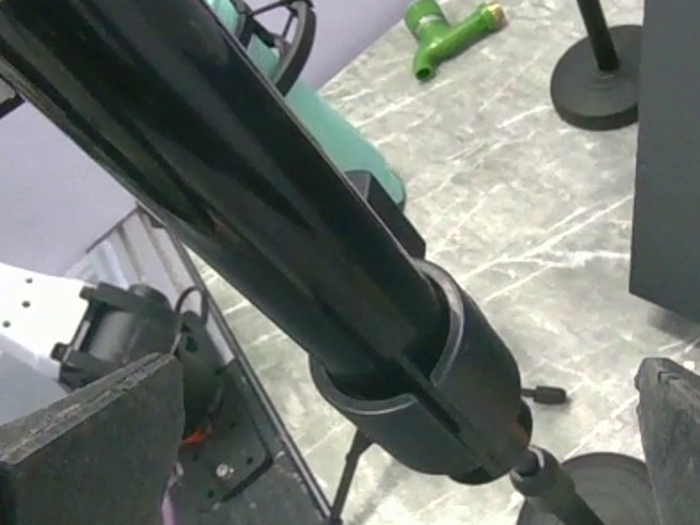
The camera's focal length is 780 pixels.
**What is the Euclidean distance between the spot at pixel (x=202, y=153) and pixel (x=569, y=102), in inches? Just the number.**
21.9

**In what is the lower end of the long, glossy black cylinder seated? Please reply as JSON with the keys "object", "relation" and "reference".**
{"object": "long glossy black cylinder", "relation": "in", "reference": "black cup-shaped holder"}

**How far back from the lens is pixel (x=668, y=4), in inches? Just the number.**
15.0

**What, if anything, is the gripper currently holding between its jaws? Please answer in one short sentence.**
The gripper is not holding anything, as its jaws are open.

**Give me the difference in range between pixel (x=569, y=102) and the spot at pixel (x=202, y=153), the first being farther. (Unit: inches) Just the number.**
19.7

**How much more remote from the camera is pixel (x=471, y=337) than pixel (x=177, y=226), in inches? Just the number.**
1.4

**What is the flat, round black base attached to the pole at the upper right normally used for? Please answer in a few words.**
Keeping the pole upright

